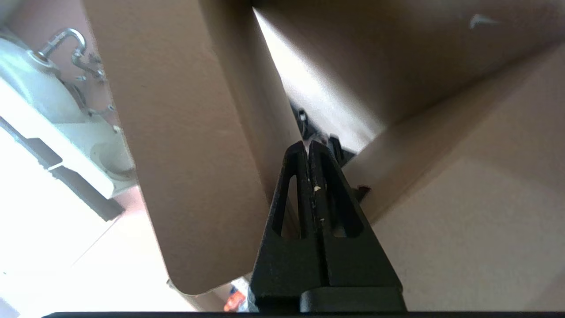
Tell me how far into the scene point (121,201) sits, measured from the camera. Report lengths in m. ~1.57 m
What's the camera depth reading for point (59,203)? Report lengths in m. ~1.56 m
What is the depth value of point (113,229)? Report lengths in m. ~1.58 m
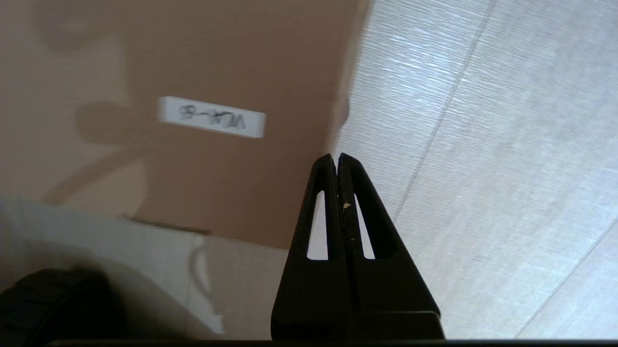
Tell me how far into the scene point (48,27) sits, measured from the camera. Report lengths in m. ~0.21 m
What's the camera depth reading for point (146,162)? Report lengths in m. ~0.23 m
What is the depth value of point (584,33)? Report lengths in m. ~0.23 m
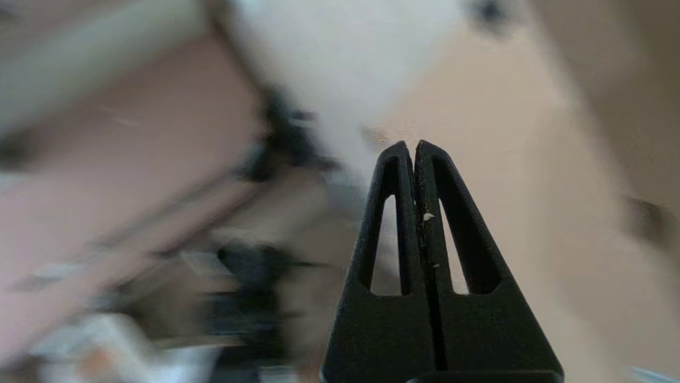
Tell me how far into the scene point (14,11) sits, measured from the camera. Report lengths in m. ~1.44 m
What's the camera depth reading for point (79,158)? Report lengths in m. ~1.46 m
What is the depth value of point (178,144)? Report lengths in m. ~1.54 m
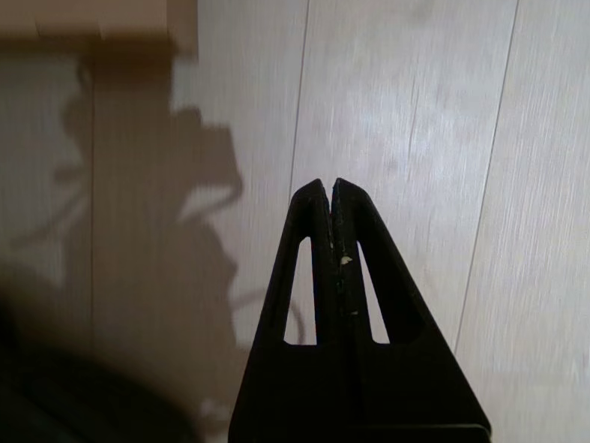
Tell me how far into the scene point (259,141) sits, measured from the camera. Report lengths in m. ~0.49 m
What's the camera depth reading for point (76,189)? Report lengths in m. ~0.50 m
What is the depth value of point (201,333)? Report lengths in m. ~0.55 m
